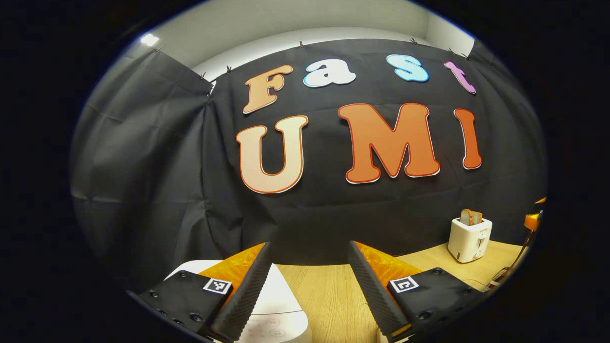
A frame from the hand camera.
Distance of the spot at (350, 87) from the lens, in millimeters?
Depth: 560 mm.
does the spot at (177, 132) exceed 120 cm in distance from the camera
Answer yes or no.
no
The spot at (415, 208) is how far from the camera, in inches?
Roughly 19.0 in.
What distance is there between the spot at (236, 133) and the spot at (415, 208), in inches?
It's about 34.6 in.
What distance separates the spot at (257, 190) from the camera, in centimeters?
Around 61.9 cm.
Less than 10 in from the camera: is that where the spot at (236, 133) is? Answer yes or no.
no
